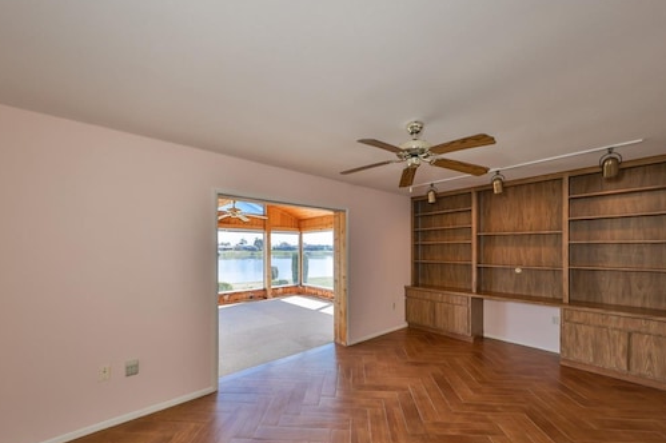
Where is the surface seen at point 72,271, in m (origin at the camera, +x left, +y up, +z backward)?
(2.04, -0.40, -2.27)

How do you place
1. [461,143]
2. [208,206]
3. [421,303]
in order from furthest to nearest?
[421,303] → [208,206] → [461,143]

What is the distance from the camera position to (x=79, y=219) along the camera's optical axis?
2.32 metres

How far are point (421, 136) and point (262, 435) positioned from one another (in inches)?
108

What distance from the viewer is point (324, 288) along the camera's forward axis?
30.8 ft

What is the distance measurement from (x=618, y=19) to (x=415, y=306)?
4.59 m

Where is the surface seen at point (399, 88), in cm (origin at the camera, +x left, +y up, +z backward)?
(-39, 78, -191)

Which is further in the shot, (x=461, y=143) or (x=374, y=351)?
(x=374, y=351)

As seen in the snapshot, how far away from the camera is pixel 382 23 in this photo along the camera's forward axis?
138cm

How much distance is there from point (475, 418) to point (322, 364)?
1795mm

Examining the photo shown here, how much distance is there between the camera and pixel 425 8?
51.6 inches

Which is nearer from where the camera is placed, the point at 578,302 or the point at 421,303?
the point at 578,302

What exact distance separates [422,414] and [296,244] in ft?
26.1

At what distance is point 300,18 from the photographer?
134cm

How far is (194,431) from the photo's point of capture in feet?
7.53

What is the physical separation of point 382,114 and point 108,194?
229 cm

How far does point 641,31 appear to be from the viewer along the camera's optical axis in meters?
1.49

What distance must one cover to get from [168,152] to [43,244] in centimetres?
122

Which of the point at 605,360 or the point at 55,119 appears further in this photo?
the point at 605,360

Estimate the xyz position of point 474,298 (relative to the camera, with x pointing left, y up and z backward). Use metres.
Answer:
(-2.19, -1.22, -4.73)

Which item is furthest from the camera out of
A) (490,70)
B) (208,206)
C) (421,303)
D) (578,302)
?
(421,303)

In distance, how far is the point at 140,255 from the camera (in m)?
2.62

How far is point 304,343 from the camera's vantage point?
459 cm
